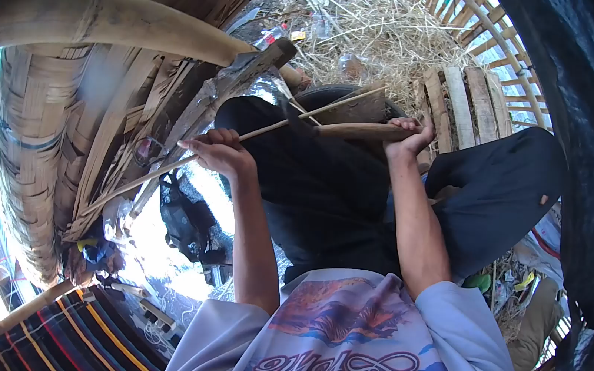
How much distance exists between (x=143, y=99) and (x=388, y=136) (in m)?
0.582

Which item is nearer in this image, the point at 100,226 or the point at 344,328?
the point at 344,328

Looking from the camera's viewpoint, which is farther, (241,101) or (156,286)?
(156,286)

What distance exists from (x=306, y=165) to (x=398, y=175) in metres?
0.173

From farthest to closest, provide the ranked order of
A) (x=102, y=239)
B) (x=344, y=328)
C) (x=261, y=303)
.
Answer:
(x=102, y=239), (x=261, y=303), (x=344, y=328)

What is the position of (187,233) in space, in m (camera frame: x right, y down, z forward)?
(-0.331, 0.145, 0.619)

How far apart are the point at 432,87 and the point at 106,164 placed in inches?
44.36

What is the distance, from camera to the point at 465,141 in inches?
23.96

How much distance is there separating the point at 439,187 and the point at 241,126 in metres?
0.455

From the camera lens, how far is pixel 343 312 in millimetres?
260

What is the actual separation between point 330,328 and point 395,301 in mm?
114

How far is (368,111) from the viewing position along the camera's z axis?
1.946 feet

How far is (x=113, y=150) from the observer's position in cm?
49.7

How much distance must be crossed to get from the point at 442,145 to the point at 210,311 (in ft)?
2.735

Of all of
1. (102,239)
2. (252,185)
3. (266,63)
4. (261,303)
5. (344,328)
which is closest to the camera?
(344,328)

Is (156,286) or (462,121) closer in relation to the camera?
(462,121)

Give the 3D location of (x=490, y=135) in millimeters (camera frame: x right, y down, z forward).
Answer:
(704, -185, 589)

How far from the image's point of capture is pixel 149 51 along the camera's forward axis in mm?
357

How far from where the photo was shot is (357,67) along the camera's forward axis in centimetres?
86.0

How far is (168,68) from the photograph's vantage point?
0.422 metres

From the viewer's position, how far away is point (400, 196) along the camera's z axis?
0.373 meters

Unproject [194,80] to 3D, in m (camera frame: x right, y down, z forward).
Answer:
(-0.308, -0.319, 0.585)

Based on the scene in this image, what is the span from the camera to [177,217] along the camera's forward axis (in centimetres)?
62.5
